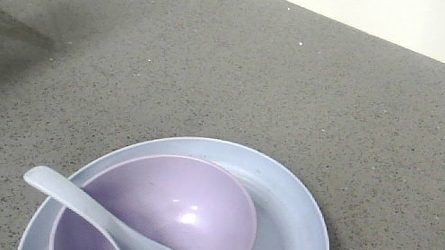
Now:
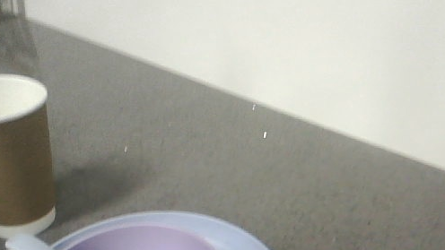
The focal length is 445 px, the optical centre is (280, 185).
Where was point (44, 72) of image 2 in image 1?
out of view
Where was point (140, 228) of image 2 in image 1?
[164, 158]
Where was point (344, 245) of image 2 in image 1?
[384, 176]
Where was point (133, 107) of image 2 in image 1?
[155, 10]
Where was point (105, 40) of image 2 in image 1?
out of view
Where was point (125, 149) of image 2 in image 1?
[148, 61]
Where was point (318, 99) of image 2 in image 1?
[363, 0]
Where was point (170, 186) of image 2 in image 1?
[197, 105]
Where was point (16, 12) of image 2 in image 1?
out of view
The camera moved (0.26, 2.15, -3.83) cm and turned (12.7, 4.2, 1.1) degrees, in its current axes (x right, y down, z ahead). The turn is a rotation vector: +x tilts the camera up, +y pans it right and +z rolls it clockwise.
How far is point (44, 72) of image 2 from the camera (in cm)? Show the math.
Same point in image 1: out of view, so can't triangulate
Estimated depth ≈ 74.9 cm
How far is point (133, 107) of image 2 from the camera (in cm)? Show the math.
Same point in image 1: (155, 10)
Lens distortion: small
With the camera's turn undone = (155, 10) rotated by (-12.7, -4.2, -1.1) degrees = (125, 116)
Shift in y = 116 − 107 = 9 px, too small to triangulate
Estimated depth ≈ 68.6 cm
